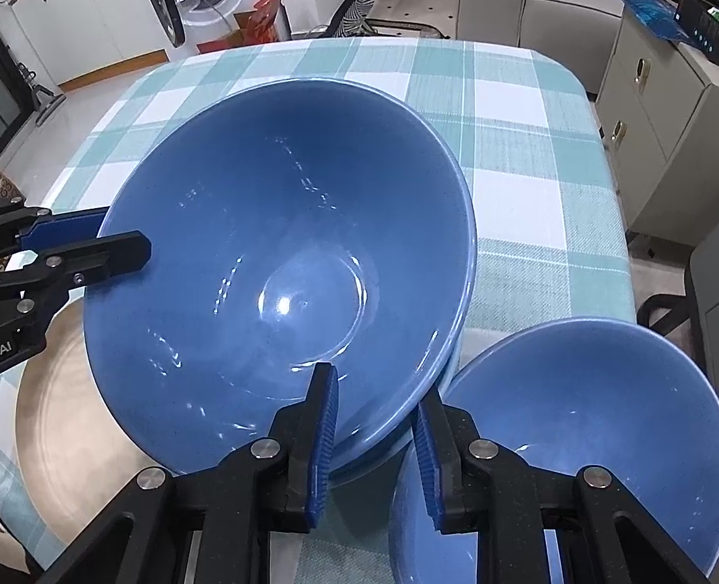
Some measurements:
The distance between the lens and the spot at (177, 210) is 17.6 cm.
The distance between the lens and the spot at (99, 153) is 41.0 cm.
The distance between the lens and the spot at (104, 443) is 21.5 cm.
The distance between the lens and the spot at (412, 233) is 15.4 cm.
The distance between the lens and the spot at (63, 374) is 24.0 cm.
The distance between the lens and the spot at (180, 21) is 89.1 cm.
